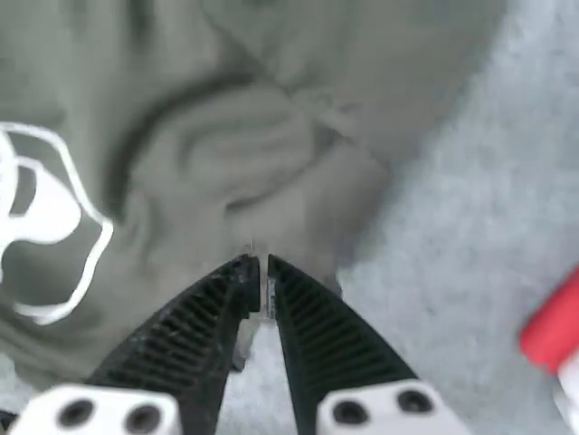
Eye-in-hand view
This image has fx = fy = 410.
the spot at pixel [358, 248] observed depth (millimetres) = 194
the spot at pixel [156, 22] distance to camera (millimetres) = 151
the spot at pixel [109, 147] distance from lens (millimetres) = 176
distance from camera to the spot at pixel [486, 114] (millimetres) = 161
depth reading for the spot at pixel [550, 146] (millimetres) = 165
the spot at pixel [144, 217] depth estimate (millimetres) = 187
